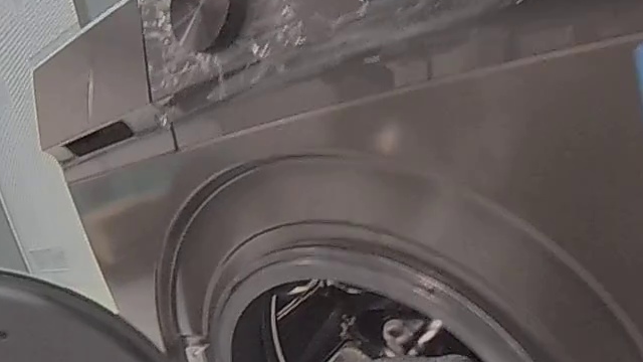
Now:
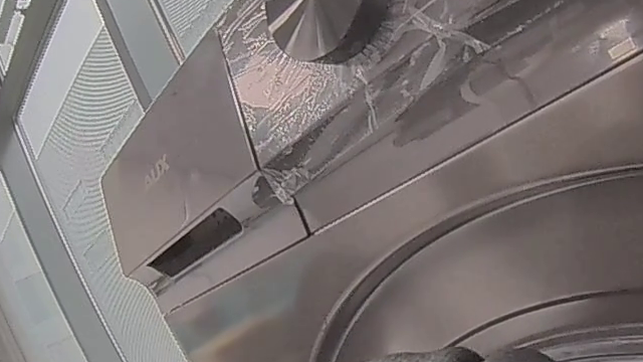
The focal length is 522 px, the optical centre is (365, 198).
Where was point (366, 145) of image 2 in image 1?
[216, 105]
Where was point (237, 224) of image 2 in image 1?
[131, 132]
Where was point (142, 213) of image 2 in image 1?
[65, 109]
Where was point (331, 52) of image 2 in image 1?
[204, 48]
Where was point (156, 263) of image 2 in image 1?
[69, 146]
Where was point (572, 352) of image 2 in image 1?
[315, 253]
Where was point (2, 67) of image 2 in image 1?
out of view
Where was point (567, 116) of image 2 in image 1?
[322, 120]
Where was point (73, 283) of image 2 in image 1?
out of view
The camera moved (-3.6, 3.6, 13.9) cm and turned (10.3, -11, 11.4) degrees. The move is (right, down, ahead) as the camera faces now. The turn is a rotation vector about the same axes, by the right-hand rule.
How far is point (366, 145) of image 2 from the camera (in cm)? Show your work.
Match in image 1: (216, 105)
Lens distortion: small
Without the rotation = (216, 105) rotated by (-10.3, 11, -11.4) degrees = (315, 221)
Disparity in y = 221 - 145 = 76 px
Pixels from centre = 221 - 198 = 23 px
Depth = (focal length · move down - pixels from centre · move ahead) / disparity = (522 · 3.6 - 23 · 13.9) / 76 = (1879.2 - 319.7) / 76 = 1559.5 / 76 = 20.5 cm
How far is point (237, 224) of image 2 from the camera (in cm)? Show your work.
Match in image 1: (131, 132)
Lens distortion: too large to triangulate
Depth by eye ≈ 28.2 cm
